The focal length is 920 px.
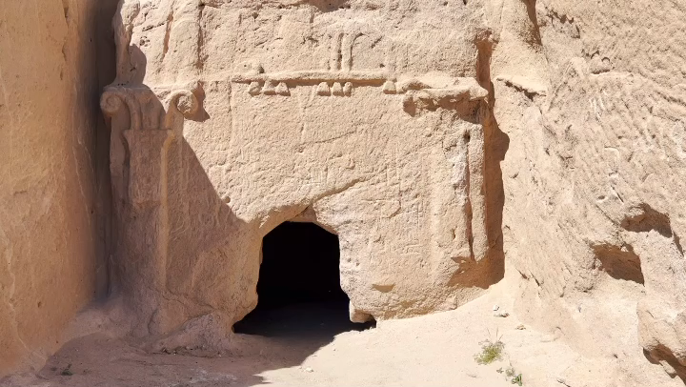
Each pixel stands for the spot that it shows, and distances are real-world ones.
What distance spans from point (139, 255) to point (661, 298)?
363 cm

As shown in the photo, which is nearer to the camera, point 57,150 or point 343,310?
point 57,150

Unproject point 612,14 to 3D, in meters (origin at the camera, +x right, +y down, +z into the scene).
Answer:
(1.47, -0.97, 5.00)

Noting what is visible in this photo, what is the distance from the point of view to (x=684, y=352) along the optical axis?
4.55 meters

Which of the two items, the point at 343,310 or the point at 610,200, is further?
the point at 343,310

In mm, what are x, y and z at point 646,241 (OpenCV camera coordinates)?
(1618, 257, 4891)

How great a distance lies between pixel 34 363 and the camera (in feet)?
18.7

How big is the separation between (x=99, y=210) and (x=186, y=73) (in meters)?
1.19

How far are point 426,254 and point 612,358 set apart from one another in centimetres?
168

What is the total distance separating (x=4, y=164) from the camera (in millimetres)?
5418

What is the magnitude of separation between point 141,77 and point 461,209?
2502 mm

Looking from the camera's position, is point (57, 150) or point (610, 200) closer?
point (610, 200)

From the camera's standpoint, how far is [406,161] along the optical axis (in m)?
6.53

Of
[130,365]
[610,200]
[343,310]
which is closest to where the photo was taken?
[610,200]

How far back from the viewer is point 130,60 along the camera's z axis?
6715 millimetres

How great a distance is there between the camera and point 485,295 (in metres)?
6.62

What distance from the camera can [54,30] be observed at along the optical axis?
6.15 m

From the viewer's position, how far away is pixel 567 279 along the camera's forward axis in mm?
5707

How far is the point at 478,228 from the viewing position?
21.5 ft

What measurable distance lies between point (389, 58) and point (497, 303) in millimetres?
1905

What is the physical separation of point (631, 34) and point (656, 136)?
1.90 ft

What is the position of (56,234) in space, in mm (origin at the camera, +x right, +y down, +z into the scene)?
(-1894, 274, 6066)

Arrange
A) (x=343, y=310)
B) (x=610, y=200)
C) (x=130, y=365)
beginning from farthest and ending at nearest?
(x=343, y=310)
(x=130, y=365)
(x=610, y=200)
